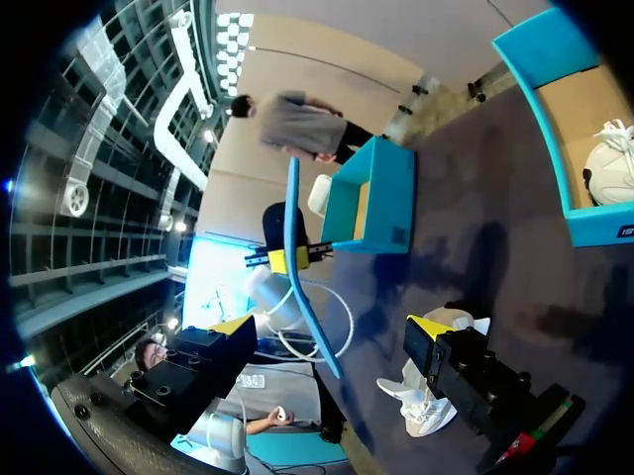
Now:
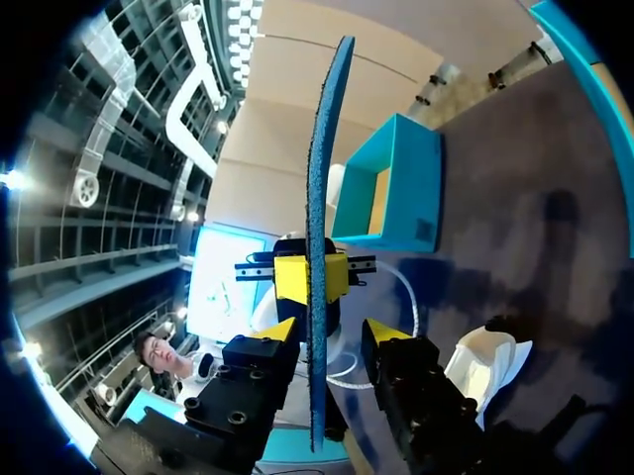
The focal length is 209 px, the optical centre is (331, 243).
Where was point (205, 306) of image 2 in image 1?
[200, 314]
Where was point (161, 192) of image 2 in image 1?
[149, 202]
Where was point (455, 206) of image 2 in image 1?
[424, 213]
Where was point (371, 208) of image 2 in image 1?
[356, 216]
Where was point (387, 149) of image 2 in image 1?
[367, 166]
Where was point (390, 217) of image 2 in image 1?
[370, 225]
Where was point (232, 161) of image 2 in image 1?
[224, 173]
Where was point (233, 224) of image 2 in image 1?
[224, 233]
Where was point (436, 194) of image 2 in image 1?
[409, 204]
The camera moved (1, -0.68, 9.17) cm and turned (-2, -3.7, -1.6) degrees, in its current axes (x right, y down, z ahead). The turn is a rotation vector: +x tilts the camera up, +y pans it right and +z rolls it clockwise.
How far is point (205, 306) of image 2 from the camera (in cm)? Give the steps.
In image 1: (200, 314)
Lens distortion: too large to triangulate
Estimated depth ~ 159.9 cm
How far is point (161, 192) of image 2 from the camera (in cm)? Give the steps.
In image 1: (149, 202)
Lens distortion: too large to triangulate
Estimated depth ~ 429.0 cm
